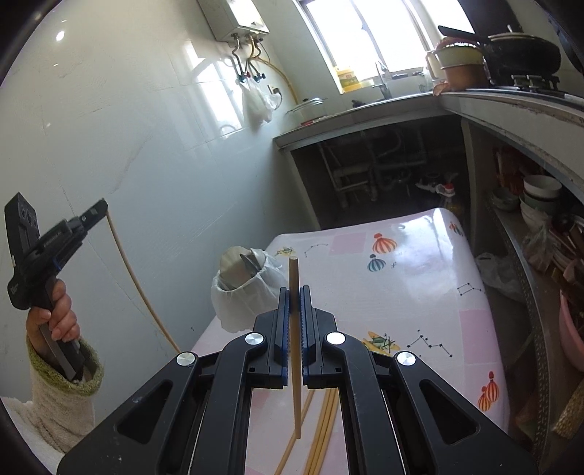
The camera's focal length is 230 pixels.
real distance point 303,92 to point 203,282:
148 cm
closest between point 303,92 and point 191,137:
point 191,137
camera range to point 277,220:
120 cm
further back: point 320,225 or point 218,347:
point 320,225
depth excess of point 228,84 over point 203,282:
13 cm
